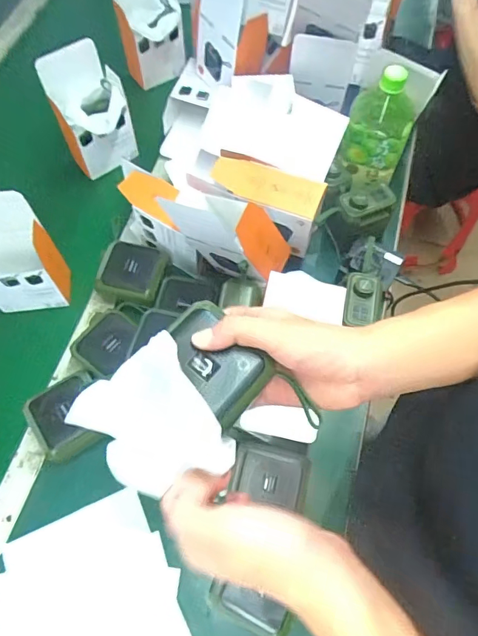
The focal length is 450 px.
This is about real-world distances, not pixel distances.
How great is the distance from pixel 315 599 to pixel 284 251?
426 mm

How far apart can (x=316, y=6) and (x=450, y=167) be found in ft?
2.267

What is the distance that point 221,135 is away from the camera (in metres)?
0.822

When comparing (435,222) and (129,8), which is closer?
(129,8)

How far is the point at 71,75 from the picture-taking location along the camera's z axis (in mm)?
680

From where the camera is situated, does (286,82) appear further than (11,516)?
Yes

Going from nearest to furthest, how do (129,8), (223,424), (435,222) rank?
(223,424)
(129,8)
(435,222)

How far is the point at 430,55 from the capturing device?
35.02 inches

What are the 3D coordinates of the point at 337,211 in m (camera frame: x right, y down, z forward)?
(0.141, -0.154, 0.643)

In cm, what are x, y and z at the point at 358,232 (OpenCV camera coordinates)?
(18.0, -12.9, 67.4)

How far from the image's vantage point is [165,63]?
2.844ft

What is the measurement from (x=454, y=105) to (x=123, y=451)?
1.006 meters

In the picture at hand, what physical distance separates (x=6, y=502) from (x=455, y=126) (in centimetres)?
113.9

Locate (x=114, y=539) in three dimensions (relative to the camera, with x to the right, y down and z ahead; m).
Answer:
(-0.152, 0.272, 0.551)

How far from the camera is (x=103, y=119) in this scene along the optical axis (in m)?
0.688

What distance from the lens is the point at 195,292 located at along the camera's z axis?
2.066 feet

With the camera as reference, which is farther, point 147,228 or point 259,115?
point 259,115

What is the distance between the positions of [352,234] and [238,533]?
51.2 centimetres

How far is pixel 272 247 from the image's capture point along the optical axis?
58.0 cm

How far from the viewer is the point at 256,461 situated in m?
0.540

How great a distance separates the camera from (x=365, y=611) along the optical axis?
0.822 feet

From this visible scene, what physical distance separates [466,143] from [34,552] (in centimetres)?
119.2

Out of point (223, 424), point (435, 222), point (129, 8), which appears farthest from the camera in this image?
point (435, 222)
